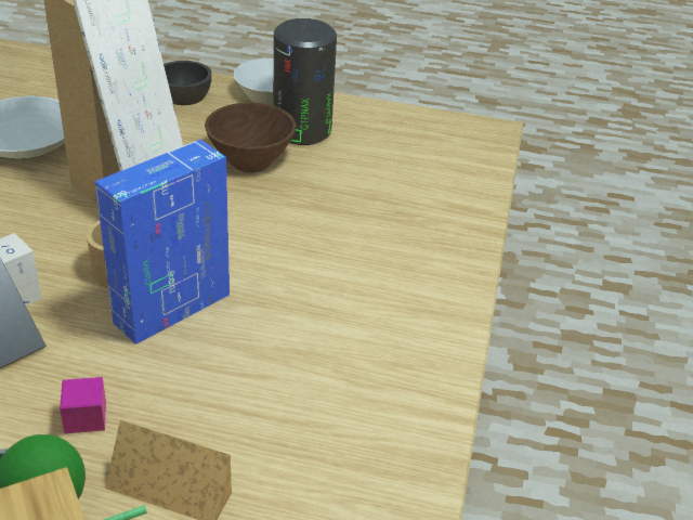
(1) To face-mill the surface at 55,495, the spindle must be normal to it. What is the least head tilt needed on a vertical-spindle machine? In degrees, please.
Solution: 0
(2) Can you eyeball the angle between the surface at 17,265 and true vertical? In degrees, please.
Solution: 0
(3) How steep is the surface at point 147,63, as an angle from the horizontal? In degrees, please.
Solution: 73
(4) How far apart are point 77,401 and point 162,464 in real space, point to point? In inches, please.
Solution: 3
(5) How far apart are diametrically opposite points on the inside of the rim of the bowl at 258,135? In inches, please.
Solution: 3
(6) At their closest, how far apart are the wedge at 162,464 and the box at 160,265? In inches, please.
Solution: 5
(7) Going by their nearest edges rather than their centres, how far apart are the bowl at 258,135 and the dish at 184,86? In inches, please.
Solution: 3
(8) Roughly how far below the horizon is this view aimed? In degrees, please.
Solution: 38
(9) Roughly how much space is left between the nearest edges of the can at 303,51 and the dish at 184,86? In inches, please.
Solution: 4
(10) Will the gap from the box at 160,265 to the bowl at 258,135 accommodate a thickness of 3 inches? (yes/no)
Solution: yes
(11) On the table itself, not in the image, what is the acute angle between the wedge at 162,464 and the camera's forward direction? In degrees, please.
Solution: 74
